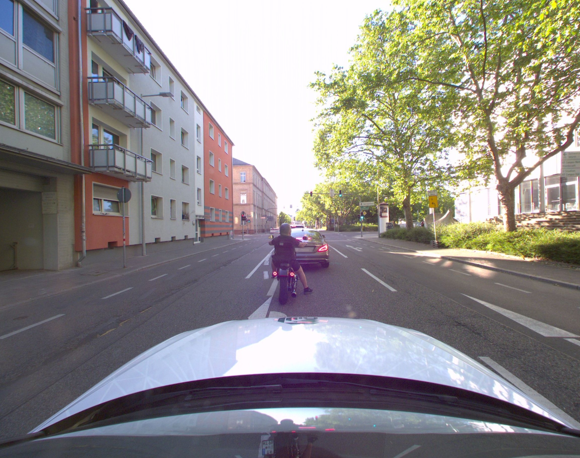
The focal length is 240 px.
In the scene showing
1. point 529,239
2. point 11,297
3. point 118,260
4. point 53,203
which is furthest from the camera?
point 118,260

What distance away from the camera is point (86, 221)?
10.00 metres

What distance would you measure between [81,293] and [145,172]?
7.32 meters

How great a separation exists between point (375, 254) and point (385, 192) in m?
41.6

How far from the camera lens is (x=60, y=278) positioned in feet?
26.3

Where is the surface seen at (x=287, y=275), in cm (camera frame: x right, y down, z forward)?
(-5, 90, 479)

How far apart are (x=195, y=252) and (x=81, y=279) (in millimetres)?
7348

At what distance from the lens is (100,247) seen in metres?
10.7

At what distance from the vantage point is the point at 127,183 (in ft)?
40.5

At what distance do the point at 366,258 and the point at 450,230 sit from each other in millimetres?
6653

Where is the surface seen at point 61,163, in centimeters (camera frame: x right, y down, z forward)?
(-750, -212, 813)

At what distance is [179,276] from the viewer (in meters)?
8.13

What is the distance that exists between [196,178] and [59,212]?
486 inches

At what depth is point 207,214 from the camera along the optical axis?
23015 millimetres

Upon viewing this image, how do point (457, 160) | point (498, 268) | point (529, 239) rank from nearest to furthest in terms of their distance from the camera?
point (498, 268) → point (529, 239) → point (457, 160)

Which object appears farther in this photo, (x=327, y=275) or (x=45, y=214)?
(x=45, y=214)

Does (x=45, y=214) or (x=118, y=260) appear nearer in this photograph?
(x=45, y=214)

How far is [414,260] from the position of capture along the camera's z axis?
10.5m

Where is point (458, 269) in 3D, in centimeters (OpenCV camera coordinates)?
(583, 137, 836)

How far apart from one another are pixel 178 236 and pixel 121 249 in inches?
208

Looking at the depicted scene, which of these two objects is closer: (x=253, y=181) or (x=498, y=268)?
(x=498, y=268)

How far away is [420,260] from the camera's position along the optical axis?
10425 mm

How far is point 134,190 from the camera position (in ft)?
42.3
